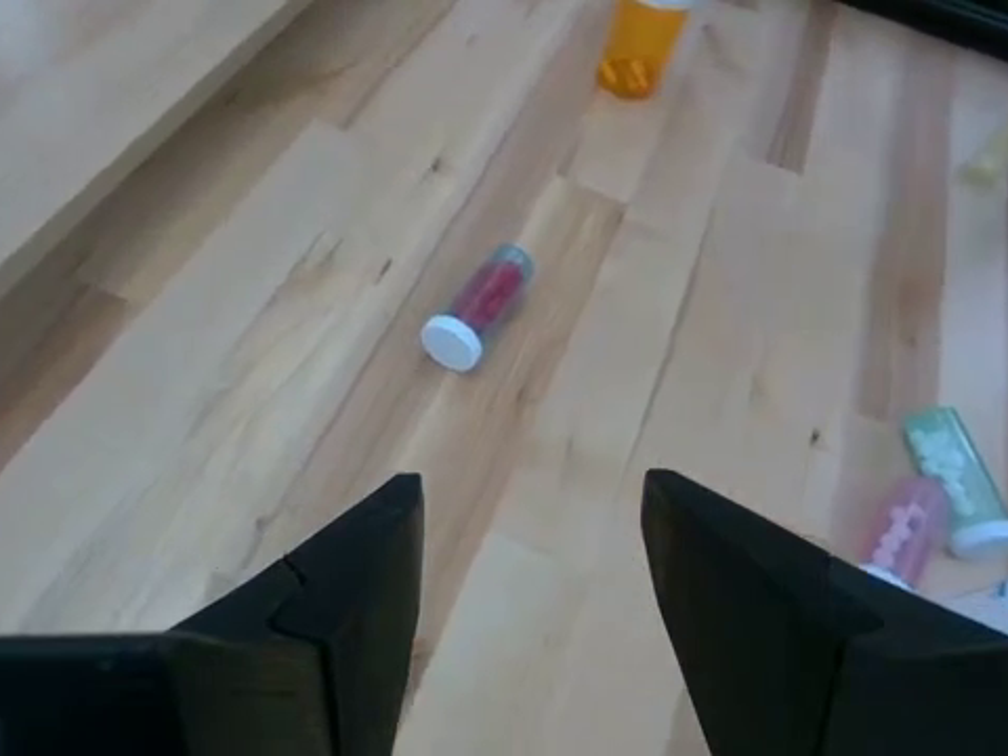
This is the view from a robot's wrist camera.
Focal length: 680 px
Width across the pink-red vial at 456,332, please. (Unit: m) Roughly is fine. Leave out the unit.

0.02

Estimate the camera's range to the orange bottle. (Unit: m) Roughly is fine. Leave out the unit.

0.40

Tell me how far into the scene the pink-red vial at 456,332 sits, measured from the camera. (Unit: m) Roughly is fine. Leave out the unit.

0.28

